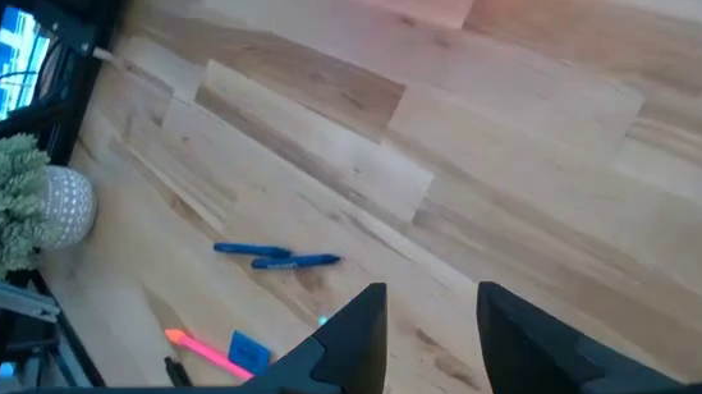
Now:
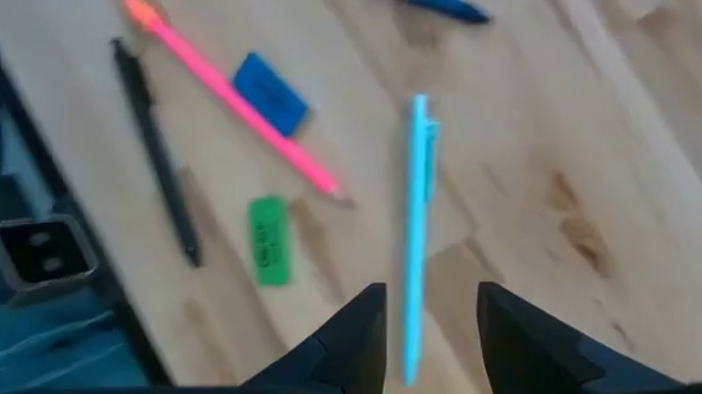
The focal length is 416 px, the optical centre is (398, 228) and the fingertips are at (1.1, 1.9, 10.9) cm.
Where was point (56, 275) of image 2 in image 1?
out of view
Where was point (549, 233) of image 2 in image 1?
[431, 372]
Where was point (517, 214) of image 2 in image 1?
[408, 368]
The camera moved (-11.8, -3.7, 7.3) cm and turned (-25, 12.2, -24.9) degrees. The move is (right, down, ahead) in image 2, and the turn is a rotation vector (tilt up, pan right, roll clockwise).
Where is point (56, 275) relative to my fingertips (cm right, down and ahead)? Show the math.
In image 1: out of view, so can't triangulate
Depth by eye ≈ 24.5 cm
Right of the camera ≈ -20.4 cm
Down from the camera ≈ 2.8 cm
From the fingertips = (right, down, depth) - fingertips = (-20.4, 2.8, 24.5) - (1.1, 1.9, 10.9) = (-21.5, 0.9, 13.6) cm
Would closing now pinch that exact spot? no
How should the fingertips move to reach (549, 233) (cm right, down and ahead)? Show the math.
In image 1: (431, 372)
Lens distortion: small
Corrected for the turn = (431, 372) rotated by (25, -12.2, 24.9) degrees = (321, 172)
Shift in x = 321 - 549 = -228 px
Pixels from centre = 321 - 398 = -77 px
Depth = (focal length · move right - pixels from centre · move ahead) / shift = (416 · (-11.8) - (-77) · 7.3) / (-228) = (-4908.8 - (-562.1)) / (-228) = -4346.7 / (-228) = 19.1 cm
Right of the camera = (x - centre x) · depth / focal length = (549 - 398) · 19.1 / 416 = 6.9 cm
Down from the camera = (y - centre y) · depth / focal length = (233 - 228) · 19.1 / 416 = 0.2 cm
From the fingertips = (right, down, depth) - fingertips = (6.9, 0.2, 19.1) - (1.1, 1.9, 10.9) = (5.8, -1.7, 8.2) cm
Would closing now pinch that exact spot? no
